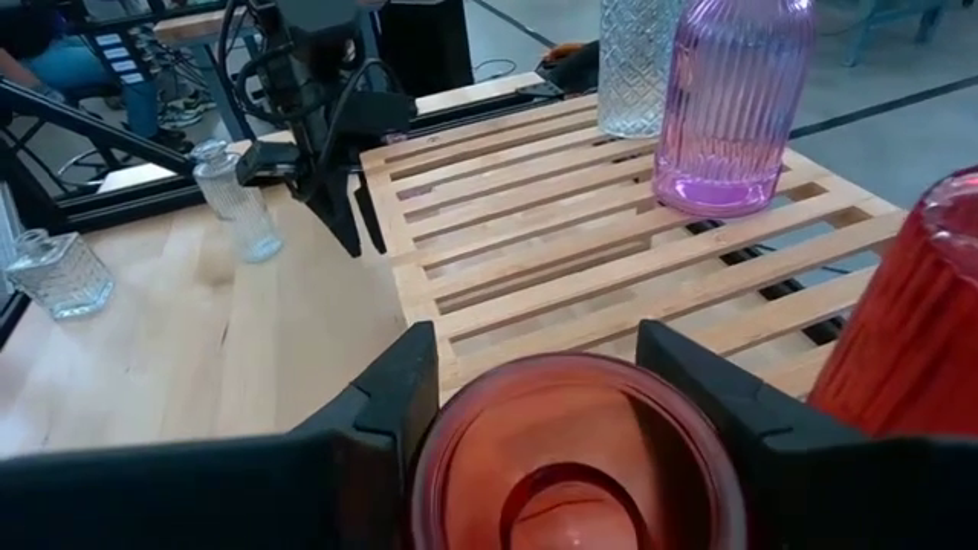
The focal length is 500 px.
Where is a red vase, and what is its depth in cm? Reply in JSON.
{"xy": [578, 459], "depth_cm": 6.5}
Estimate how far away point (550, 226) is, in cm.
27.5
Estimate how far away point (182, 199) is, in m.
0.684
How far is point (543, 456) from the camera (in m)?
0.066
